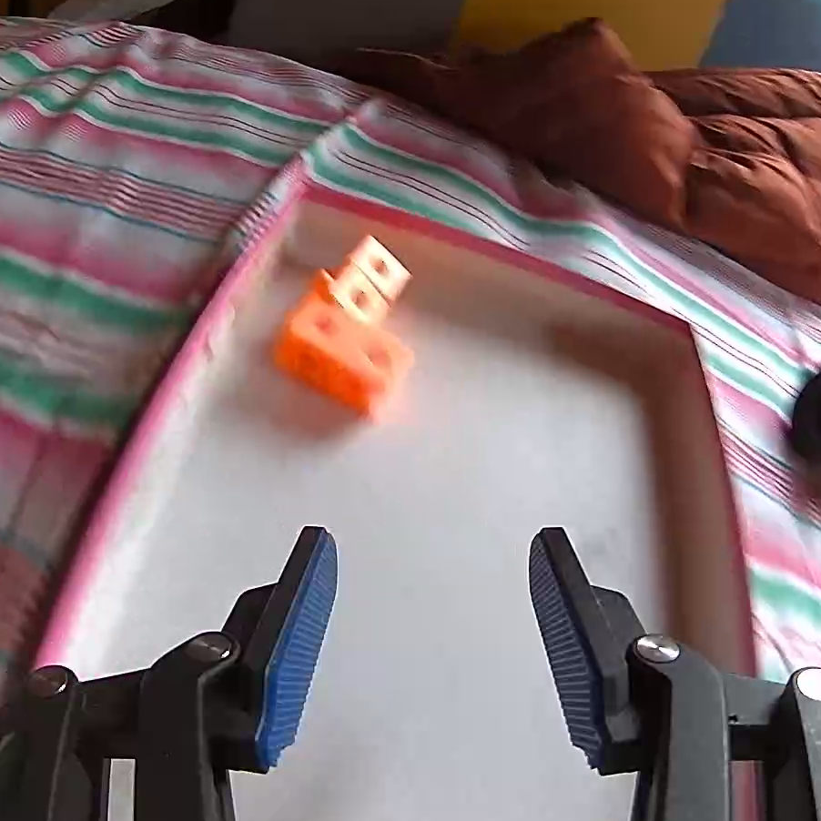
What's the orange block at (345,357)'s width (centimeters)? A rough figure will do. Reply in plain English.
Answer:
It measures about 3 cm.
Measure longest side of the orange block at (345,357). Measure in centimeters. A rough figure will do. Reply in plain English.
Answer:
Around 4 cm, longest side.
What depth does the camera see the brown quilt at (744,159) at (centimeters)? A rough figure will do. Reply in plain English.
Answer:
Roughly 38 cm from the viewpoint.
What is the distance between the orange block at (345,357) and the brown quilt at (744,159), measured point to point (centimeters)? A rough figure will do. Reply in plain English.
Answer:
Somewhere around 39 cm.
